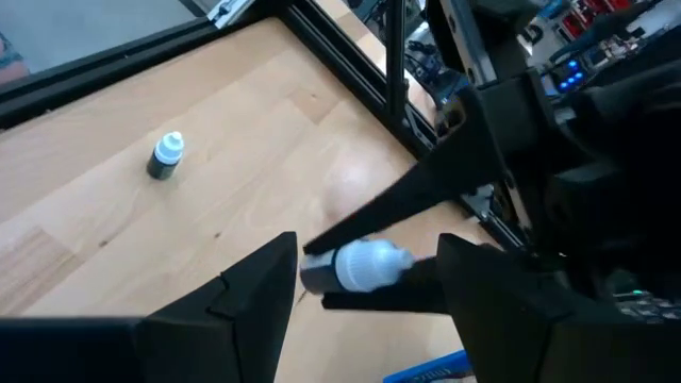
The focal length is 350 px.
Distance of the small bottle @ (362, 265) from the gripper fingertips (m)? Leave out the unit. 0.010
